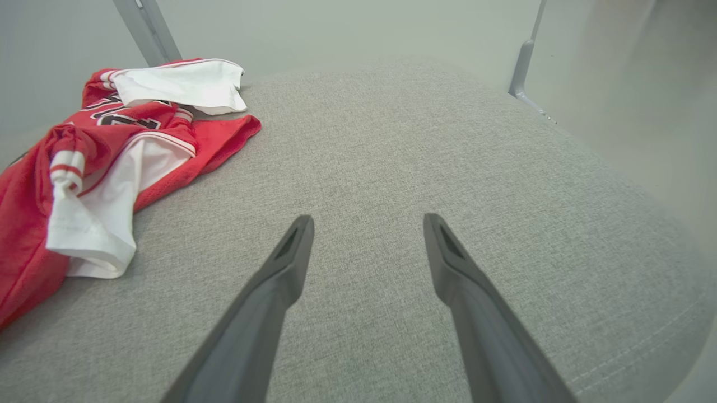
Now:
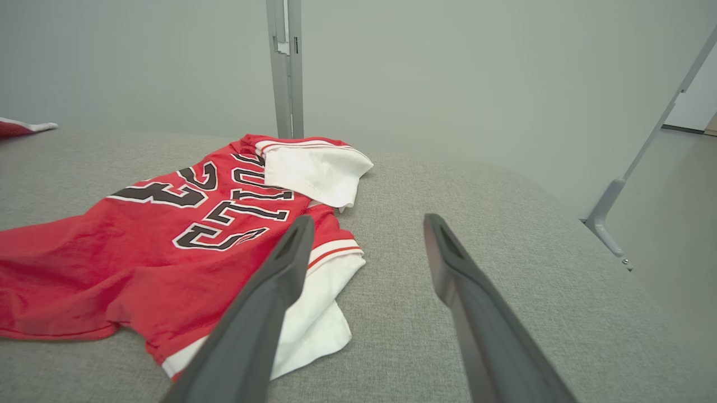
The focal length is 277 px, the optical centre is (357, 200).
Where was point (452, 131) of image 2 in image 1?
[355, 36]
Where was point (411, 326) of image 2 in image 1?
[319, 216]
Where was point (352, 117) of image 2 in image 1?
[242, 51]
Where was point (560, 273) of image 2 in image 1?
[464, 125]
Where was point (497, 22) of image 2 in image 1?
out of view
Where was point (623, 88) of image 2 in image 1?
out of view
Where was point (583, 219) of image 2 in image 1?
[508, 91]
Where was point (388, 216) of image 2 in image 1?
[283, 128]
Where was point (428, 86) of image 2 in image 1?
out of view
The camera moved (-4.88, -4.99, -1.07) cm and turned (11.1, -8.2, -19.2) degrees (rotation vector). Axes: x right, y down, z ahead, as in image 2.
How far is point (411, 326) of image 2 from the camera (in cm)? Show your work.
Match in image 1: (319, 216)
Lens distortion: small
Without the rotation = (319, 216) rotated by (-11.1, 8.2, 19.2) degrees = (346, 263)
Shift in x = 346 − 411 = -65 px
Pixels from centre = 346 − 357 = -11 px
Depth = (focal length × move right − pixels from centre × move ahead) / shift = (277 × (-4.88) − (-11) × (-1.07)) / (-65) = (-1351.76 − 11.77) / (-65) = -1363.53 / (-65) = 21.0 cm
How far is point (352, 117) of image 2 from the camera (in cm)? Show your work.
Match in image 1: (242, 51)
Lens distortion: small
Without the rotation = (242, 51) rotated by (-11.1, 8.2, 19.2) degrees = (333, 98)
Shift in x = 333 − 352 = -19 px
Pixels from centre = 333 − 357 = -24 px
Depth = (focal length × move right − pixels from centre × move ahead) / shift = (277 × (-4.88) − (-24) × (-1.07)) / (-19) = (-1351.76 − 25.68) / (-19) = -1377.44 / (-19) = 72.5 cm
